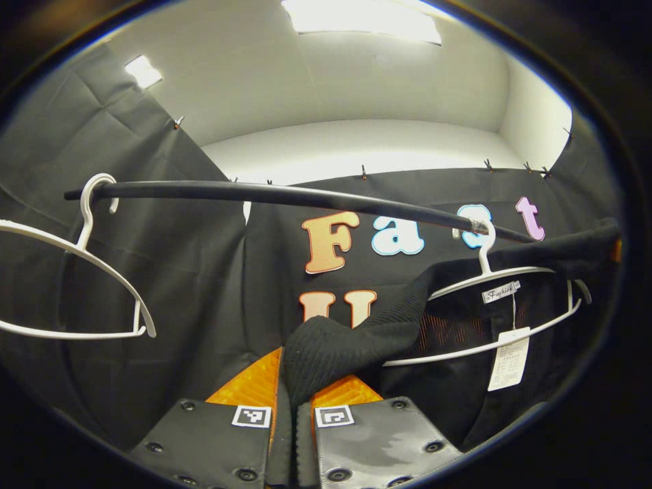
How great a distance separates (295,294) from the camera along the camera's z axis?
2.910ft

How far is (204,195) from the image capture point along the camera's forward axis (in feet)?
0.529

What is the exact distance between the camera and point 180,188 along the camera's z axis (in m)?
0.153

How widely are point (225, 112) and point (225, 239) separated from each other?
1671 millimetres

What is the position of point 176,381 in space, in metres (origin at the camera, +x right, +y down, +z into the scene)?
(-0.473, 0.526, 0.449)

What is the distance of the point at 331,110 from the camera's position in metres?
1.822

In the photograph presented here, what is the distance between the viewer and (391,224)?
0.893 m

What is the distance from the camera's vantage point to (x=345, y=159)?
1.610 meters

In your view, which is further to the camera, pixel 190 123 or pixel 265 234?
pixel 190 123

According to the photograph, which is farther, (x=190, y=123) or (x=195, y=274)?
(x=190, y=123)

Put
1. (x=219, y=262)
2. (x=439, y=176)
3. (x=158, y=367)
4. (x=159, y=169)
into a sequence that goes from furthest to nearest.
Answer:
1. (x=439, y=176)
2. (x=219, y=262)
3. (x=159, y=169)
4. (x=158, y=367)

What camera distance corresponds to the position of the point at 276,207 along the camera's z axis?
1132 millimetres

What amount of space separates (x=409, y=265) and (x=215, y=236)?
81.9cm

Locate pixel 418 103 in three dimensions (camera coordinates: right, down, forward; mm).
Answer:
(1081, -1715, 1721)

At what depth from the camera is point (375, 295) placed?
0.776m

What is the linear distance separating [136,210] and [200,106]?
1.792m

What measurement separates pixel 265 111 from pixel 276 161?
77.5 centimetres

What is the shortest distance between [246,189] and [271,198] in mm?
23

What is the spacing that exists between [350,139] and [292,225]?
4.023 ft

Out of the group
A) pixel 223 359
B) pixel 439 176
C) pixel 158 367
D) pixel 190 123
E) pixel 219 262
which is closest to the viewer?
pixel 158 367

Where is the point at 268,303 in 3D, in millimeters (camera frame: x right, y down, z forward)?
(-251, 303, 910)

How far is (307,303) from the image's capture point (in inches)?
33.18

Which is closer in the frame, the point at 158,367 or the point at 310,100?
the point at 158,367
